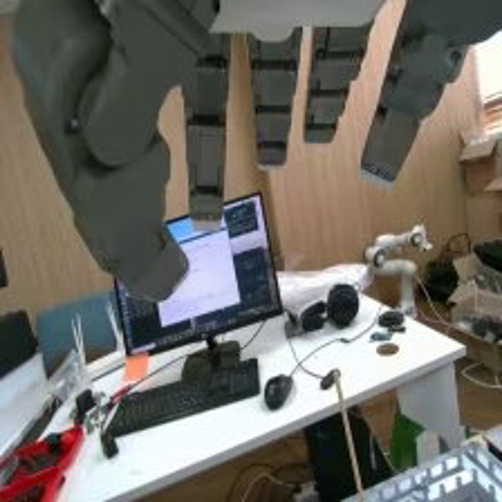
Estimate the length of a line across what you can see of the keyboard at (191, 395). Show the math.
True size ≈ 44.1 cm
Endpoints: (112, 419), (258, 376)
Apparent size = sqrt((258 - 112)^2 + (419 - 376)^2) = 152 px
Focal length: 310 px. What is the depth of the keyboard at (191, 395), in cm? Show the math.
Depth = focal length * true size / apparent size = 310 * 44.1 / 152 = 89.9 cm
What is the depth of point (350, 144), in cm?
269.0
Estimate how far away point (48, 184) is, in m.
2.502
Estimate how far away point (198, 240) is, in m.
1.049
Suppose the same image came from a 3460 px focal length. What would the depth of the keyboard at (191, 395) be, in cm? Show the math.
Depth = focal length * true size / apparent size = 3460 * 44.1 / 152 = 1003.9 cm
